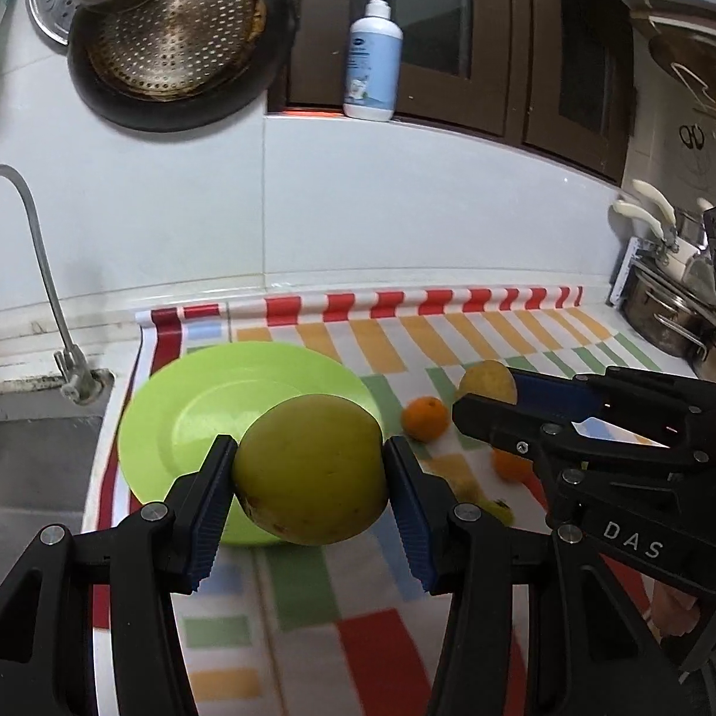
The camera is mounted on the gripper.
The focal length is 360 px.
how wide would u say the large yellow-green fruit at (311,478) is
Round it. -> That'd be about 4 cm.
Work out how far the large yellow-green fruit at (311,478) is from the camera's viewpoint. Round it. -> The depth is 9 cm.
